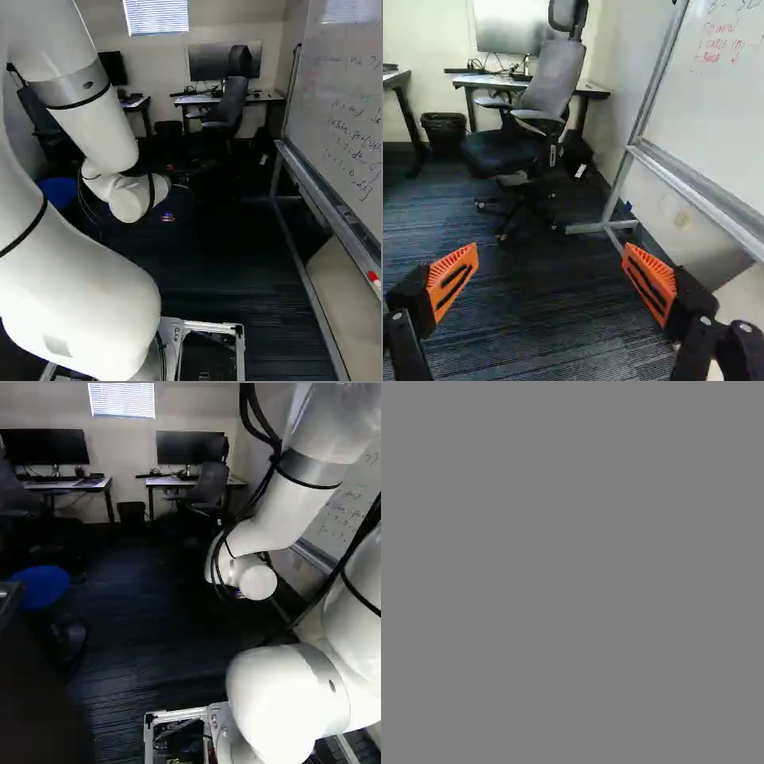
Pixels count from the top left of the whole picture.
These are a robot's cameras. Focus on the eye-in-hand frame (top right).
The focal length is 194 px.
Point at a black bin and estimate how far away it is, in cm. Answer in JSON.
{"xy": [444, 134], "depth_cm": 188.8}
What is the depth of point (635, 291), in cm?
109.7
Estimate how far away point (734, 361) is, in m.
0.095
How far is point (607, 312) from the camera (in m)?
1.002
